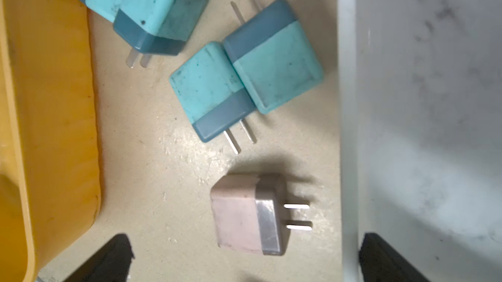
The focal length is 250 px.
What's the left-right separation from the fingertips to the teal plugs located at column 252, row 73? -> 0.2 cm to the right.
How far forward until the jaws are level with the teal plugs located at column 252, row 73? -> 7.0 cm.
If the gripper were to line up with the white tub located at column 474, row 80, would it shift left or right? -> Right.
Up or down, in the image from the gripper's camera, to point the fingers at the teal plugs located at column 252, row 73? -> Up.
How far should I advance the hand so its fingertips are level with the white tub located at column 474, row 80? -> 6.0 cm.
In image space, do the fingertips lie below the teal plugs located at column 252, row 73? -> Yes.
